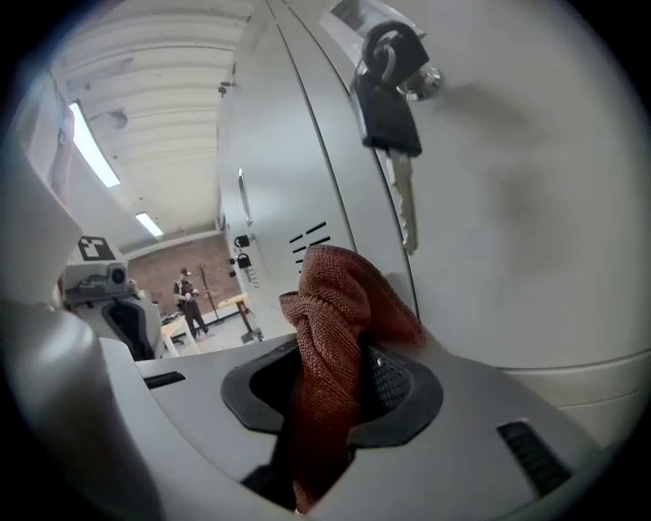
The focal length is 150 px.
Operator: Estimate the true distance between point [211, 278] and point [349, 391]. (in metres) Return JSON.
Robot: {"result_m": 3.970}
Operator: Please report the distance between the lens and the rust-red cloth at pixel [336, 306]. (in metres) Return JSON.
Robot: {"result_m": 0.084}
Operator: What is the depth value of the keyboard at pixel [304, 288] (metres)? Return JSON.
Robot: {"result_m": null}
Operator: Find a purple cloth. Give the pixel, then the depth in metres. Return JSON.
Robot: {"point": null, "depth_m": null}
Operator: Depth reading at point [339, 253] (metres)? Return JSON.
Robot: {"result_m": 0.097}
